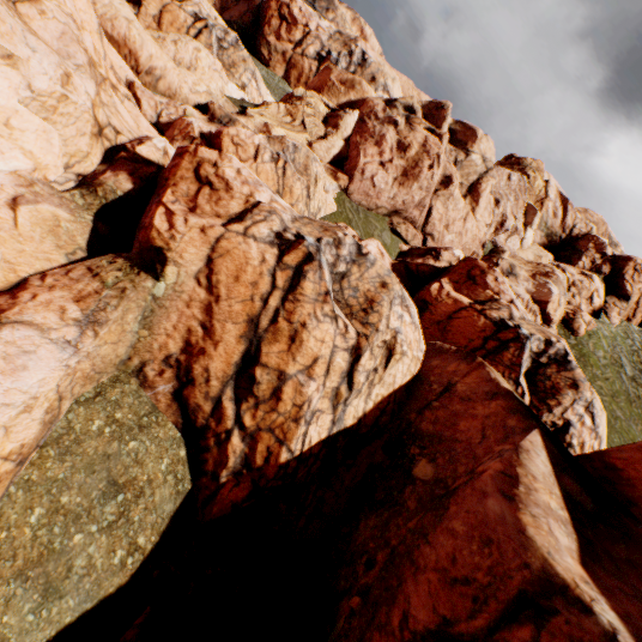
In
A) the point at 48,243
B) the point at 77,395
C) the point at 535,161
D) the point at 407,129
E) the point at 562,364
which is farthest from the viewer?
the point at 535,161

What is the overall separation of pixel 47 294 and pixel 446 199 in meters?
24.7

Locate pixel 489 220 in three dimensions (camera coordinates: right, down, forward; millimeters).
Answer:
(12640, -7491, 29766)

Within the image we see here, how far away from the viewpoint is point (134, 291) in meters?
10.7

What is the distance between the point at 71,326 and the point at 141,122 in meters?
11.7

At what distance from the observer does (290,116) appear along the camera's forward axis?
2436 centimetres

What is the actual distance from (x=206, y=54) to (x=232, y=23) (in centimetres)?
6506

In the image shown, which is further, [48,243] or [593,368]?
[593,368]

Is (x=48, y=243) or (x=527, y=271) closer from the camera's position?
(x=48, y=243)

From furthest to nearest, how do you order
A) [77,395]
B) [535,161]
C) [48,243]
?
[535,161]
[48,243]
[77,395]

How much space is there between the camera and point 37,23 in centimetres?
1234

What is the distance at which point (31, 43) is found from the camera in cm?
1152

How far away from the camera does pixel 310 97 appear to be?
25.0 meters

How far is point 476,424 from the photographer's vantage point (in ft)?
44.1

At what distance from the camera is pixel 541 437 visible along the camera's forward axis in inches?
468

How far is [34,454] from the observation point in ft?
27.9

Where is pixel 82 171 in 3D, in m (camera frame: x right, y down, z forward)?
(-8.30, -5.15, 13.14)

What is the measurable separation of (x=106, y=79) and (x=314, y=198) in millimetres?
10423

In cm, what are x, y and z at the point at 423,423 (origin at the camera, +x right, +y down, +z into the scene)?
(382, 386, 1443)

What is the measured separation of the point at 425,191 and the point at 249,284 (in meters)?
17.5

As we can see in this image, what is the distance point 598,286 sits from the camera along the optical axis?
130 feet

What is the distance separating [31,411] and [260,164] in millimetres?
14218

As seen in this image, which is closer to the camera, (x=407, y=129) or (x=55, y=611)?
(x=55, y=611)
